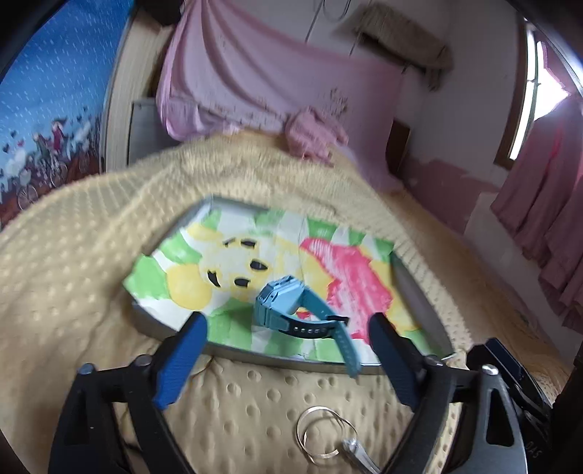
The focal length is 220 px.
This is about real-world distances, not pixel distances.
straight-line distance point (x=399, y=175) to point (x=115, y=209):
187 cm.
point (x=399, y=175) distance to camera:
159 cm.
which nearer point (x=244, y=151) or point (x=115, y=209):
Point (x=115, y=209).
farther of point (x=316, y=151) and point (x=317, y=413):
Point (x=316, y=151).
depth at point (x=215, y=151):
65 cm.
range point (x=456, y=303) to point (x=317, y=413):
56 cm.
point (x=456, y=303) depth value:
49 cm.
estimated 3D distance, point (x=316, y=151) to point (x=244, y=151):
37 cm.
